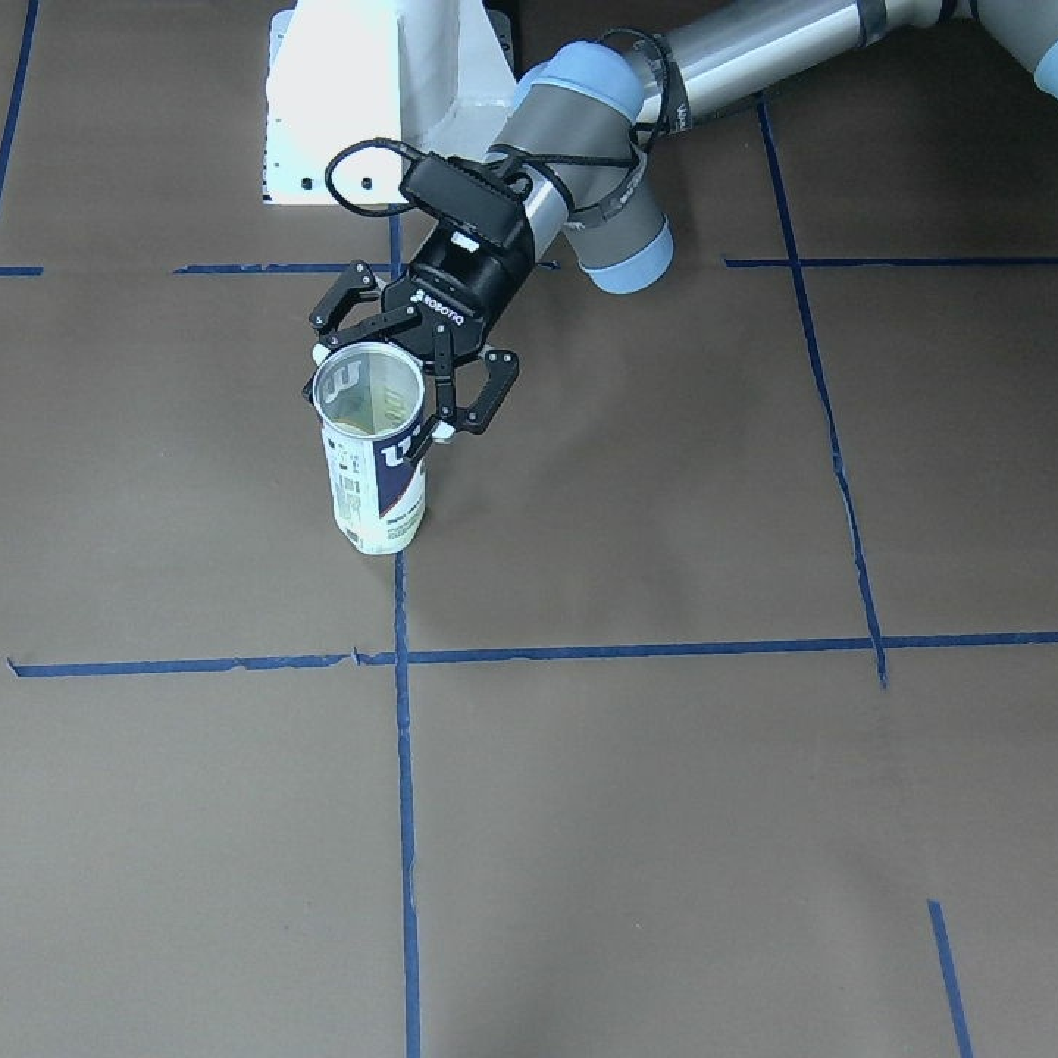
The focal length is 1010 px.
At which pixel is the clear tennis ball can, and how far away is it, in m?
(369, 396), 0.764 m
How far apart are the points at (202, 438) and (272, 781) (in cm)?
31.5
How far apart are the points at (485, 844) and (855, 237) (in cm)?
71.0
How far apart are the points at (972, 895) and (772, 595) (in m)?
0.274
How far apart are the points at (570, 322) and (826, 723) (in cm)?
43.6
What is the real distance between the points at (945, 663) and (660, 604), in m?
0.242
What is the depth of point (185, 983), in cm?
72.8
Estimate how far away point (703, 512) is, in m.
0.898
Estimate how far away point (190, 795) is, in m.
0.780
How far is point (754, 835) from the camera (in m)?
0.788
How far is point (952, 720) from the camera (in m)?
0.835
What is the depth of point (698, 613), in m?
0.861
